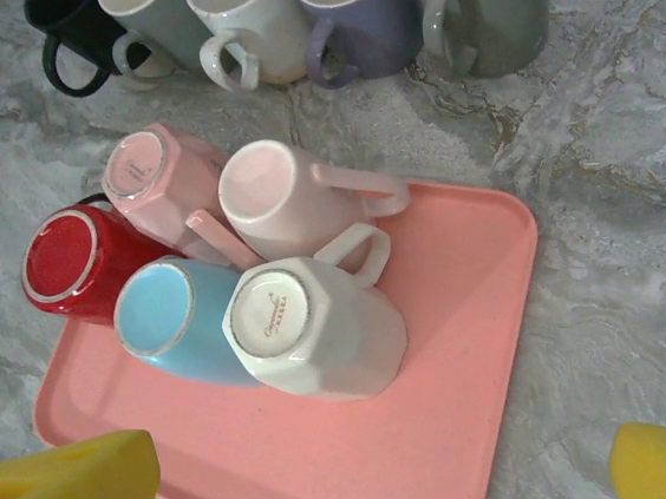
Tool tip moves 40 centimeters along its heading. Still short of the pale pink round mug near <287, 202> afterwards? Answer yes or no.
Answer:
No.
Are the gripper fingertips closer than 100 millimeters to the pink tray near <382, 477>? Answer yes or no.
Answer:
No.
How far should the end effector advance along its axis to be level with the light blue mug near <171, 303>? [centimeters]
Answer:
16.2 centimeters.
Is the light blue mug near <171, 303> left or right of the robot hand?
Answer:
Left.
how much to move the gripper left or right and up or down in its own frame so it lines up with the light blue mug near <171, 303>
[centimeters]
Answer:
Left by 11.9 centimeters, then down by 5.6 centimeters.
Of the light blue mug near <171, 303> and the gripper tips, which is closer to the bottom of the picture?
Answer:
The gripper tips.
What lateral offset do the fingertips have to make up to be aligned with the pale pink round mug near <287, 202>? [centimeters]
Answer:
Left by 5.2 centimeters.
